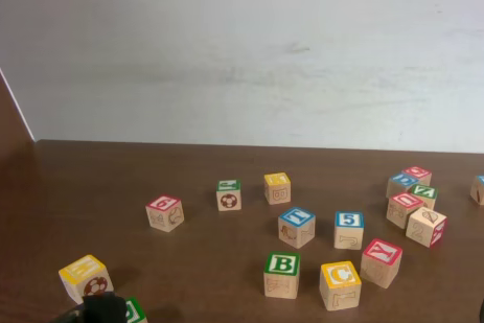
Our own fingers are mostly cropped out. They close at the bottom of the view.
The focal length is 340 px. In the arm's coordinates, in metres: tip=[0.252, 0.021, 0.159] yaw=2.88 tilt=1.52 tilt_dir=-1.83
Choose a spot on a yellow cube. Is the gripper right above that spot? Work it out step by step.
Yellow cube: pixel (85, 277)
Where the gripper would land: below the image
Gap right in the image ≈ -0.187 m
Gap up in the image ≈ 0.157 m
Image right, in the arm's axes = (cos(yaw), sin(yaw)) = (cos(2.88), sin(2.88)) = (-0.966, 0.259)
Image up, in the arm's axes = (-sin(yaw), cos(yaw)) = (-0.259, -0.966)
Move = gap right * image right + gap up * image up = -0.187 * (-0.966, 0.259) + 0.157 * (-0.259, -0.966) = (0.140, -0.200) m
Goal = tip + move = (0.252, 0.021) + (0.140, -0.200) = (0.392, -0.179) m
Length of the move = sqrt(0.140^2 + (-0.200)^2) = 0.244 m
Lined up (within 0.02 m)? 0.244 >= 0.02, so no
